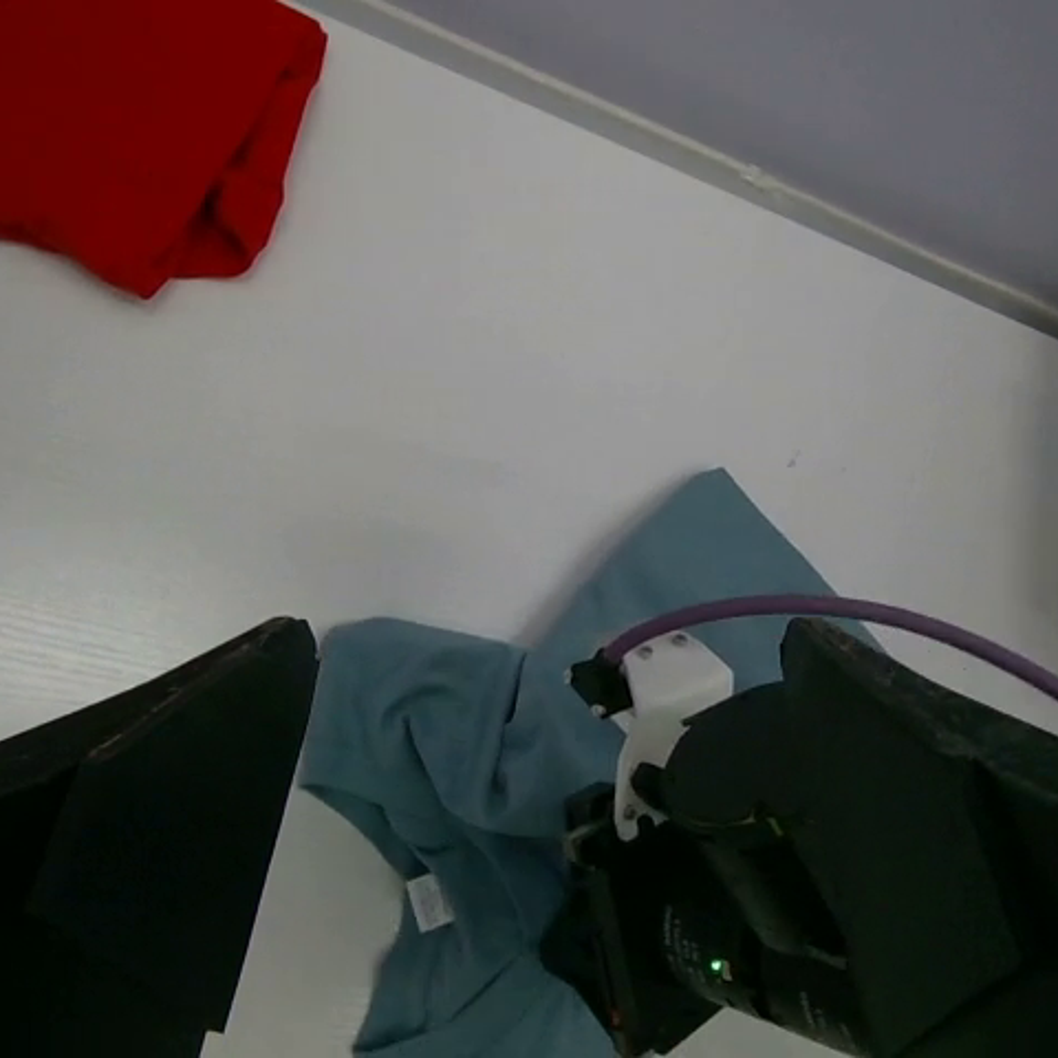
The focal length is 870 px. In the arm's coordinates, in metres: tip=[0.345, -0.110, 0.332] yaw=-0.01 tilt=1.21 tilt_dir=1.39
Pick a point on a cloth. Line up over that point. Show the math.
Cloth: pixel (117, 133)
Where the gripper would land: (308, 737)
Offset right in the picture: about -0.120 m
Offset up in the picture: about 0.288 m
Picture right, in the arm's axes = (cos(yaw), sin(yaw)) = (cos(-0.01), sin(-0.01)) = (1.000, -0.010)
Picture up, in the arm's axes = (-sin(yaw), cos(yaw)) = (0.010, 1.000)
Move = offset right * picture right + offset up * picture up = -0.120 * (1.000, -0.010) + 0.288 * (0.010, 1.000) = (-0.117, 0.289) m
Target = tip + move = (0.345, -0.110) + (-0.117, 0.289) = (0.228, 0.179) m
Length of the move = sqrt((-0.117)^2 + 0.289^2) = 0.312 m
Already lined up (within 0.02 m)? 0.312 >= 0.02, so no
